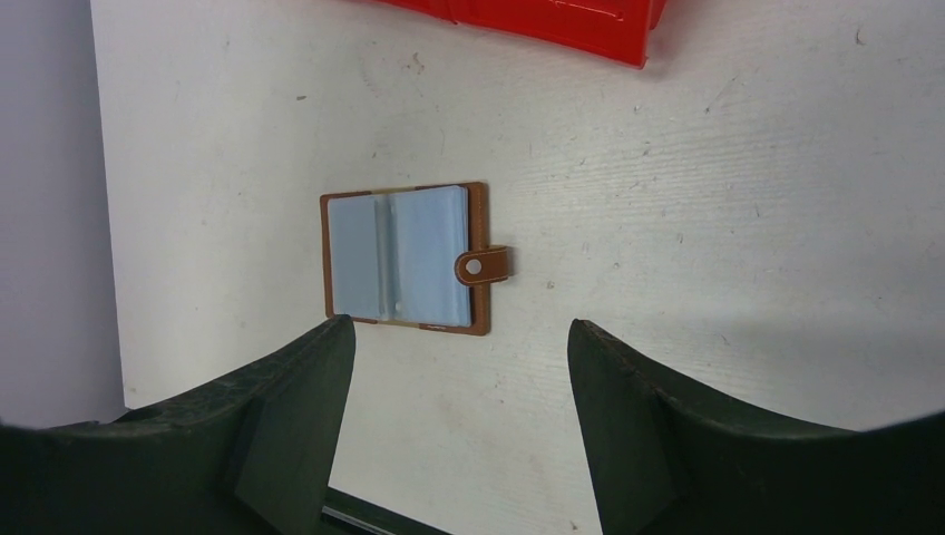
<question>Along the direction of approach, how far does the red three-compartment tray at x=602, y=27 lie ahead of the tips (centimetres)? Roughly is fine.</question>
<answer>16 centimetres</answer>
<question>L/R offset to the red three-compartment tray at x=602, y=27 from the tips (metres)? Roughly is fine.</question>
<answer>right 0.07 metres</answer>
